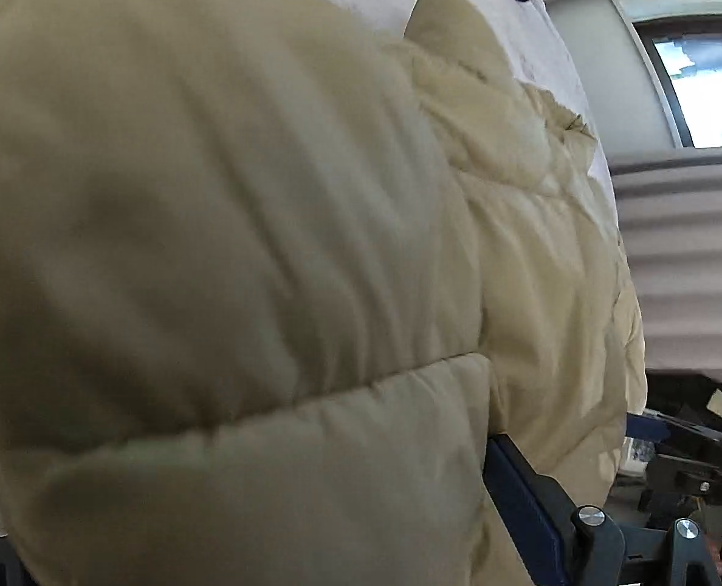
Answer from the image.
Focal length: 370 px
1. What's the depth of pixel (647, 268) in this frame? Answer in centimetres. Leave out the unit.
114
2. Can you tell me which is farther away, pixel (482, 231) or pixel (611, 112)?
pixel (611, 112)
3. Depth to pixel (541, 240), please. Answer in centimetres. Leave out the unit.
13
4. When you look at this photo, can you tell me which of the two, pixel (496, 318) or pixel (536, 511), is positioned farther away from the camera that took it?
pixel (496, 318)
